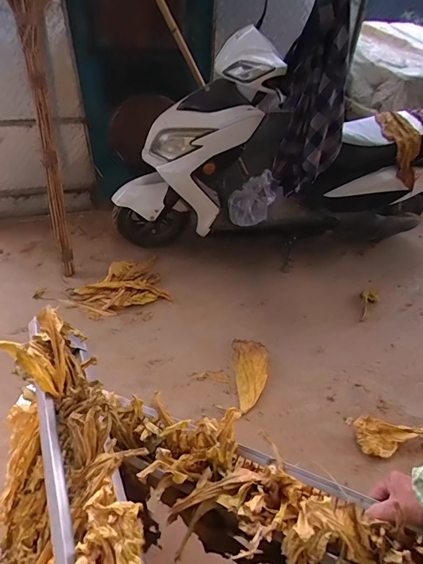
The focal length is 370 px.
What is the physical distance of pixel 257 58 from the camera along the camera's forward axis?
149.8cm

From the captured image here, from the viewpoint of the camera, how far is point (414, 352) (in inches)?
65.53

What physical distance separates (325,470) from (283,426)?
197 mm

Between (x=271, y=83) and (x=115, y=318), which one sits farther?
(x=115, y=318)

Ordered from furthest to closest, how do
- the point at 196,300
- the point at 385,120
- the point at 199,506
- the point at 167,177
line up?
the point at 385,120 → the point at 196,300 → the point at 167,177 → the point at 199,506

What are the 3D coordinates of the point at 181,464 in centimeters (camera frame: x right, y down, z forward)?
(-4.5, 27.2, 54.9)

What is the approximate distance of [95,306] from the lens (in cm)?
174.5

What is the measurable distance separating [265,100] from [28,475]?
5.082ft

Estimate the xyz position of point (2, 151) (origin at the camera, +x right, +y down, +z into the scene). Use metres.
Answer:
(-1.157, -0.720, 2.035)

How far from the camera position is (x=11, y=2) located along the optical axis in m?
1.497

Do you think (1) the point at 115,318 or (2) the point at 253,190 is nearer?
(1) the point at 115,318

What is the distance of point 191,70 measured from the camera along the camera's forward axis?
6.574 ft

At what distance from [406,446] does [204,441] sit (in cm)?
109.4

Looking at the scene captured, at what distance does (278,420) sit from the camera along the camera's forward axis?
1388 mm

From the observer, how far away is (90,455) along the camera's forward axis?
1.575 feet

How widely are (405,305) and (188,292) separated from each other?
3.672 ft

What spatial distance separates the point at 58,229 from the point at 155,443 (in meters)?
1.515

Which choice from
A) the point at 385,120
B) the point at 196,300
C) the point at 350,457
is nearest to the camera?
the point at 350,457

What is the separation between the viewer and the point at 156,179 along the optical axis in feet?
5.845

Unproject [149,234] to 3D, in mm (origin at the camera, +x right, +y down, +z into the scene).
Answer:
(-342, -260, 2019)

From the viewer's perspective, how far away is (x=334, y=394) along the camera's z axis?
4.840ft

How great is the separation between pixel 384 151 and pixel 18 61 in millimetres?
1857

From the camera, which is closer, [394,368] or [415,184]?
[394,368]
